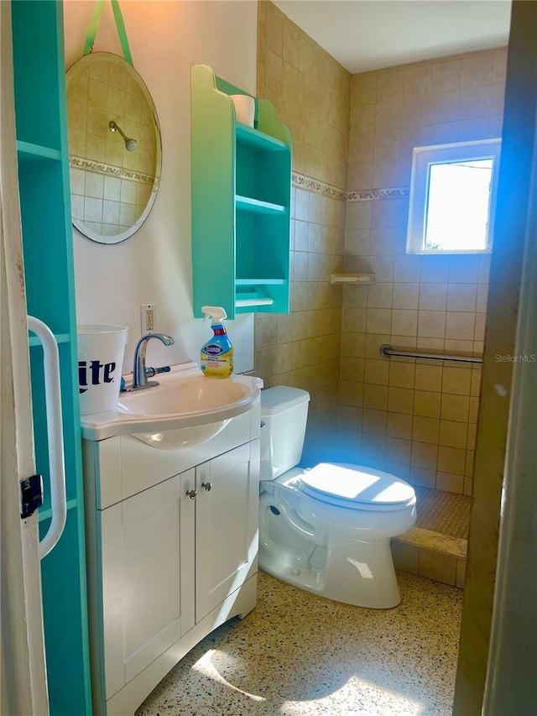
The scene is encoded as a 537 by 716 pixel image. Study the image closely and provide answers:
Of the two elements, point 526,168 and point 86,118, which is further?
point 86,118

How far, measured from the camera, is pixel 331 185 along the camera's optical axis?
280cm

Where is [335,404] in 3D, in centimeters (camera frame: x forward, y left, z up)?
(311, -41, -28)

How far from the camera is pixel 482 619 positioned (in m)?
0.39

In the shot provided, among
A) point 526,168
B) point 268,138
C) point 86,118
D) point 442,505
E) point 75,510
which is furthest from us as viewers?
point 442,505

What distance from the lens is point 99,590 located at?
50.4 inches

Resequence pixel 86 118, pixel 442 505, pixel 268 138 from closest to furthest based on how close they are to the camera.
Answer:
pixel 86 118 → pixel 268 138 → pixel 442 505

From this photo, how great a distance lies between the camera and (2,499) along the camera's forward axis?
0.59m

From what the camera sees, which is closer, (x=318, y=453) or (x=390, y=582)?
(x=390, y=582)

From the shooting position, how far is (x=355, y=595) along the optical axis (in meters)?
2.02

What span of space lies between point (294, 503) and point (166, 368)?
855 mm

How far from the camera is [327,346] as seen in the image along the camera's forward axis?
2955 millimetres

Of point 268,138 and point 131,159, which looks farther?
point 268,138

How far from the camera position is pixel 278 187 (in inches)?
85.7

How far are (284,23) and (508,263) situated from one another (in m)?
2.40

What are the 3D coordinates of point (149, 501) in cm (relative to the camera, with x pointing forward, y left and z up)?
(139, 32, -39)

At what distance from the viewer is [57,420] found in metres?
0.98

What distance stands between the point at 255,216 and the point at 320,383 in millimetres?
1068

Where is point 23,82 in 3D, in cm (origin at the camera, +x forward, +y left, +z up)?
(113, 54, 61)

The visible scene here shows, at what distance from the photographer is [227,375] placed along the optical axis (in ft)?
6.03

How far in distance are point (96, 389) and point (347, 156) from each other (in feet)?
7.38

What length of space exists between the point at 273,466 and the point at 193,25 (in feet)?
5.57

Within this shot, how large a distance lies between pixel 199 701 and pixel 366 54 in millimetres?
2897
